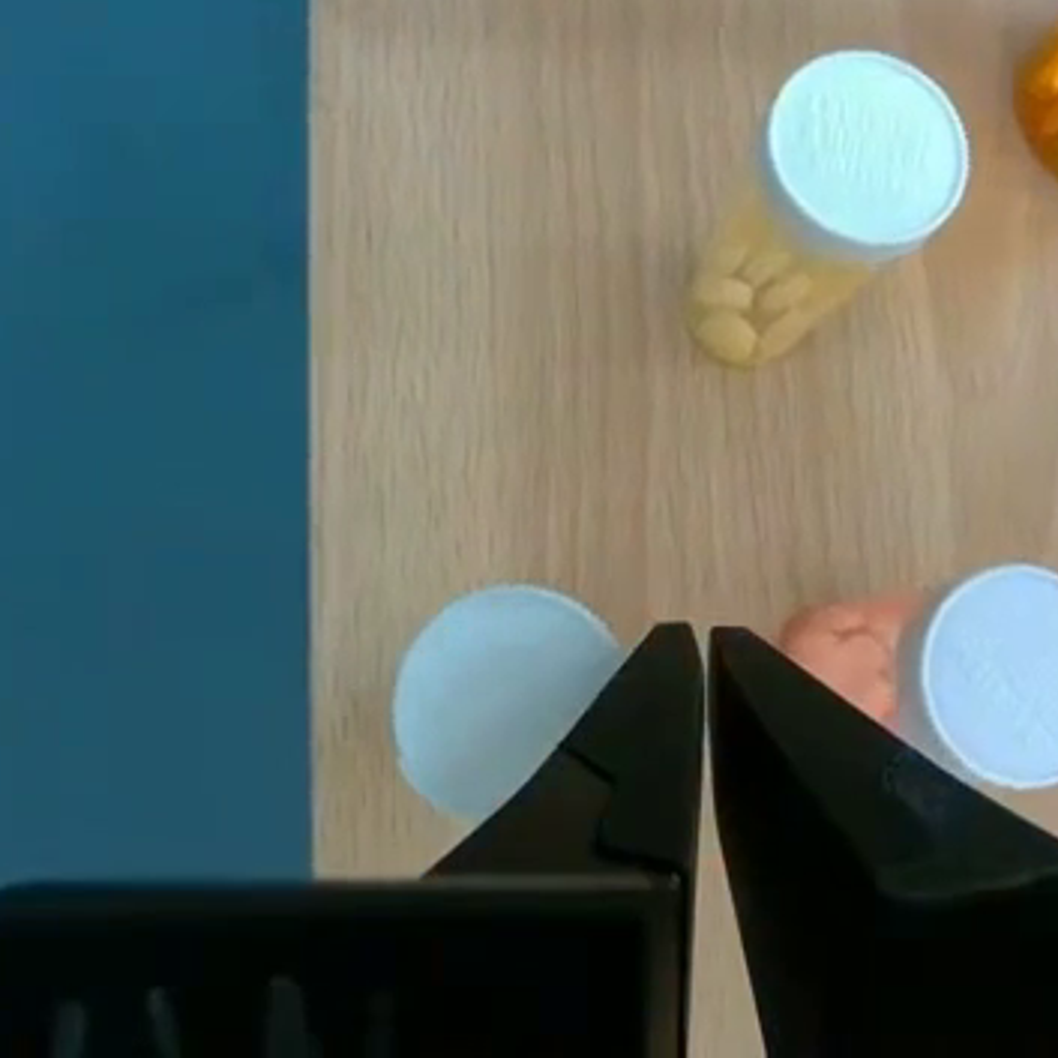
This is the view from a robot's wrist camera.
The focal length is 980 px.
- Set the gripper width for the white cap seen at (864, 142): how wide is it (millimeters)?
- Just about 26 mm.
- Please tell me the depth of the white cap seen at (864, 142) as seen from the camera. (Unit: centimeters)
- The depth is 12 cm.
